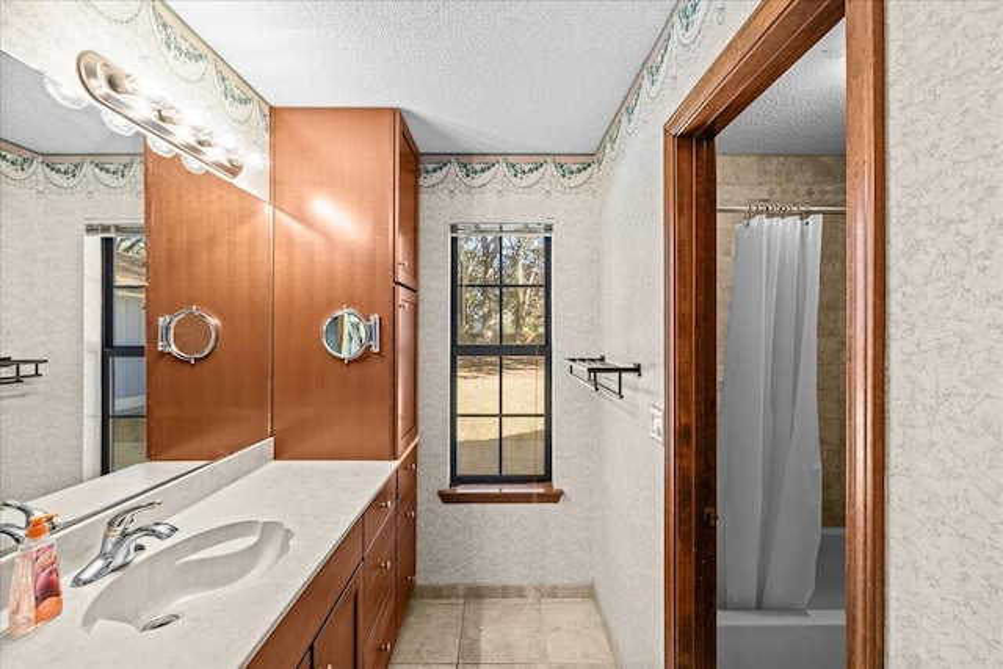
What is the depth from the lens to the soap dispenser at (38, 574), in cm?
96.3
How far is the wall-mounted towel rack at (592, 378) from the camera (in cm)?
222.1
